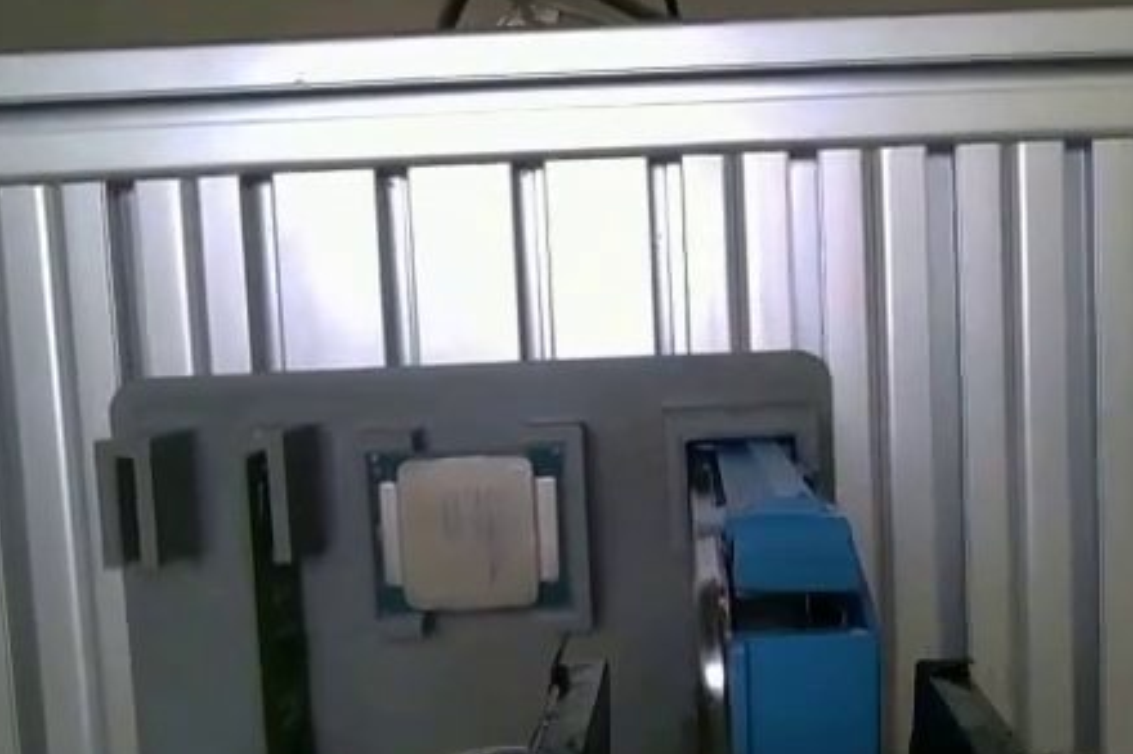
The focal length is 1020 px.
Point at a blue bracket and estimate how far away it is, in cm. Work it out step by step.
Location: (804, 644)
Endpoints: (731, 633), (877, 621)
Size in pixels = sqrt((877 - 731)^2 + (633 - 621)^2) = 146 px
Physical size ≈ 2.1 cm
Distance = focal length * physical size / size in pixels = 1020 * 2.1 / 146 = 14.7 cm
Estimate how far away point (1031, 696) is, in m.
0.299
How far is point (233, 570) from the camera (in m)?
0.287
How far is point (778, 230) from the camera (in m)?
0.293
